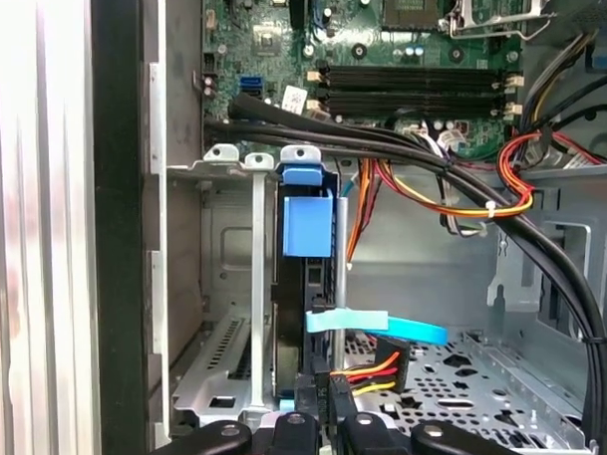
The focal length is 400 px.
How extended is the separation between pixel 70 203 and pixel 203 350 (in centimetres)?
18.3

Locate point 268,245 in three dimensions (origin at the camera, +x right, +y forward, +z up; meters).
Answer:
(-0.016, 0.184, -0.008)

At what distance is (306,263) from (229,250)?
163 millimetres

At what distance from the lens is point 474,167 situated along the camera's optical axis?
0.312m

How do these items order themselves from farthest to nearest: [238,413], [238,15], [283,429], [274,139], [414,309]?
[414,309], [238,15], [274,139], [238,413], [283,429]

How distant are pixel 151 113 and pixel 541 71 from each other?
1.002ft

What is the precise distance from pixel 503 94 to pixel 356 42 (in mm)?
118

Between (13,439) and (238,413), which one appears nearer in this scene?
(238,413)

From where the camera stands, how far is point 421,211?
0.333 m

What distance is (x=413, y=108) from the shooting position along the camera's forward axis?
300mm

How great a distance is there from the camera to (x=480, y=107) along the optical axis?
0.995 ft

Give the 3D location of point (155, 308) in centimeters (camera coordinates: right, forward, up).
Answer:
(-6.3, 16.6, -3.4)

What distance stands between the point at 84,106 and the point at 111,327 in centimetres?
23.8

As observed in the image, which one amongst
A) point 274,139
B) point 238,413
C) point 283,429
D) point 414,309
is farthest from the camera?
point 414,309

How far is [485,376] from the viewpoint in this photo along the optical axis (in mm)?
266

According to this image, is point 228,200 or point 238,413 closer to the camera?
point 238,413

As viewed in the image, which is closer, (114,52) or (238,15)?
(114,52)

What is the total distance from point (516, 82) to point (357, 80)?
0.381 feet

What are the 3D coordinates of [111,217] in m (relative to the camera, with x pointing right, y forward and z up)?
(-0.077, 0.155, 0.004)

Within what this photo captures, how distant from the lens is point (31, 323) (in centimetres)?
33.5

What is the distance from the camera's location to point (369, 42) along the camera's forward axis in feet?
0.992

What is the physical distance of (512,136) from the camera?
0.301 meters

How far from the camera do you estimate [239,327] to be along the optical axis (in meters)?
0.298
